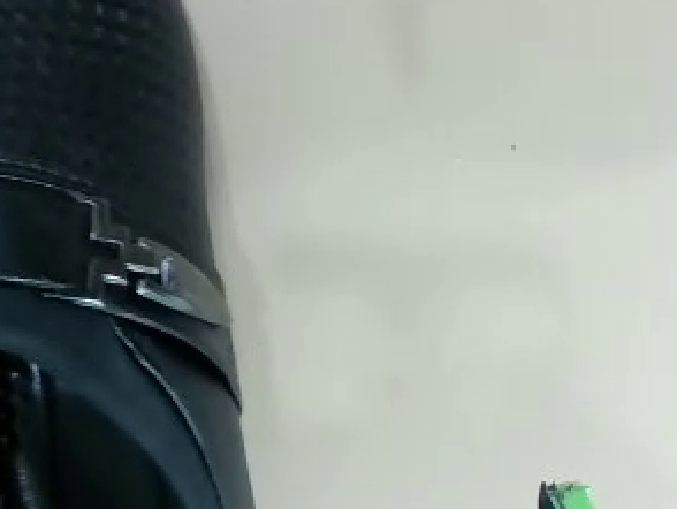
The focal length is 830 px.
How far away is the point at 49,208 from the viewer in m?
0.149

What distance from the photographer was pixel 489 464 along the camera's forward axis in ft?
0.827

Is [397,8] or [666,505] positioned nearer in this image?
[397,8]

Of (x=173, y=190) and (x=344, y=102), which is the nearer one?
(x=173, y=190)

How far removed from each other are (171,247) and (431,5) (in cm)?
10.5

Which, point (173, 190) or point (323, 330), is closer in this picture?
point (173, 190)

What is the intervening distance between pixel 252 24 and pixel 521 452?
0.151 m

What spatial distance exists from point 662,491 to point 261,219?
162mm

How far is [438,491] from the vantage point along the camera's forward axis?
0.252m

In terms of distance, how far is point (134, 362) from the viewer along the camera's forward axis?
0.149 meters

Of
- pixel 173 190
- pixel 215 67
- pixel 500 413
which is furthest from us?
pixel 500 413

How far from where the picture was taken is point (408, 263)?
9.32 inches

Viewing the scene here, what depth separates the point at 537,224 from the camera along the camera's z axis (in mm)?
239

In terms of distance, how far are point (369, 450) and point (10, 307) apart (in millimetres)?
139

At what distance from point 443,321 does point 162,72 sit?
10.8cm

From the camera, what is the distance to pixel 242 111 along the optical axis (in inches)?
8.81

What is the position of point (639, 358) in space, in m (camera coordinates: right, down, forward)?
(0.094, 0.033, 0.251)

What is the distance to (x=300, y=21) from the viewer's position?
221 mm

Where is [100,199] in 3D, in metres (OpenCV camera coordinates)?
(-0.046, -0.011, 0.157)

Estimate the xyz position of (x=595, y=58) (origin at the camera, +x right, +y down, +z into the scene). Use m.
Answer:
(0.075, -0.057, 0.231)

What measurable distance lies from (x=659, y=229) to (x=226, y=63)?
13.7cm

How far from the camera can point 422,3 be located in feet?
0.732

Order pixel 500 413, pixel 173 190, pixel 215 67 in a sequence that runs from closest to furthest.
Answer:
pixel 173 190 < pixel 215 67 < pixel 500 413
